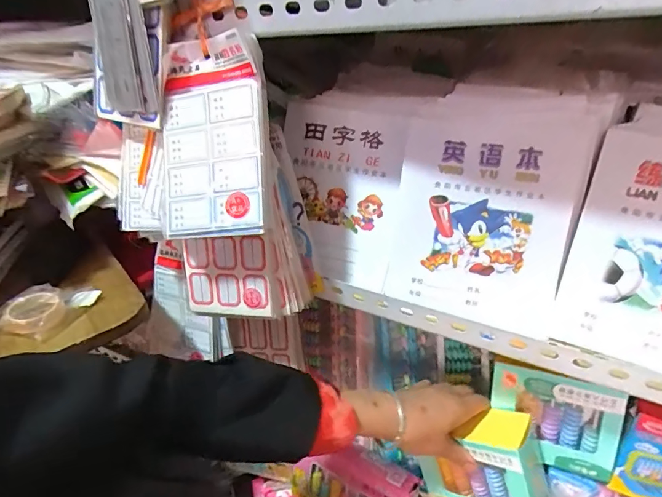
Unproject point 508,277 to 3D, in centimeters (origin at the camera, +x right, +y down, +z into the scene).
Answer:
(16.8, 2.7, 39.5)

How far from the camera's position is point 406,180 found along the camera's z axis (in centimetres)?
41.4

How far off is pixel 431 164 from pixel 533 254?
126 mm

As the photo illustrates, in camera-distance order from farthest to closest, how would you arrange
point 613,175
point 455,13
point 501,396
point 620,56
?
1. point 501,396
2. point 620,56
3. point 613,175
4. point 455,13

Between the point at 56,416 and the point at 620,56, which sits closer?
the point at 56,416

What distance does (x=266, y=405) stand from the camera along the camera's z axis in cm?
33.0

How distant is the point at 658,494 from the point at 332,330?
38.0 centimetres

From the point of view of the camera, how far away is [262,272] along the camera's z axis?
0.39 meters

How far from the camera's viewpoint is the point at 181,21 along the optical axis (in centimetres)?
36.4

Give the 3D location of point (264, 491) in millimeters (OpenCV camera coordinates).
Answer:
(-96, 353, 604)

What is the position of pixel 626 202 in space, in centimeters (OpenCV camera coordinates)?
(25.4, -4.0, 35.9)

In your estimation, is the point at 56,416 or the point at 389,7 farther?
the point at 389,7

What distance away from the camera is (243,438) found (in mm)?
323

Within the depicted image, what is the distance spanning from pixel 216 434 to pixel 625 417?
15.17 inches

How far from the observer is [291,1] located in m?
0.31

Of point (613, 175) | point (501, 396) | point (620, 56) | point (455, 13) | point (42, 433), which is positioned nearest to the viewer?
point (42, 433)

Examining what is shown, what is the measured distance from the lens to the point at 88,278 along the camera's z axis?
0.47 metres

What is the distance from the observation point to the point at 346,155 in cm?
45.8

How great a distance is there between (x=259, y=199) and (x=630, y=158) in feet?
1.04

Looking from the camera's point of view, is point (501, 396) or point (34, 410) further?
point (501, 396)

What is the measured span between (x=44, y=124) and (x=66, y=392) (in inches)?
14.83

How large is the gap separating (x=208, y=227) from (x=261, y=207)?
0.162ft

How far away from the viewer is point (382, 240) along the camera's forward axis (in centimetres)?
43.9
